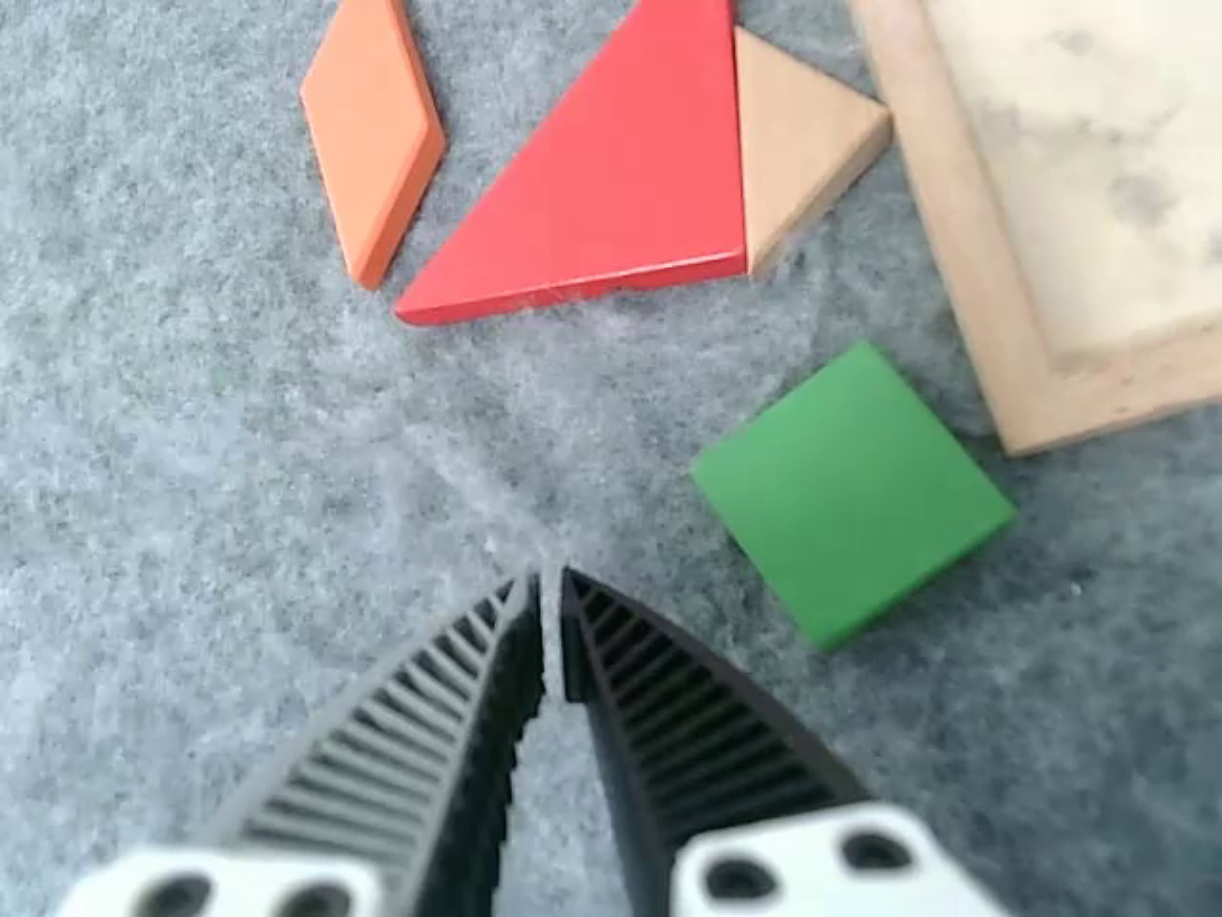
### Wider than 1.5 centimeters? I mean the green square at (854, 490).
Yes

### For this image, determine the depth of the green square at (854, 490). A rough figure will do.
~5 inches

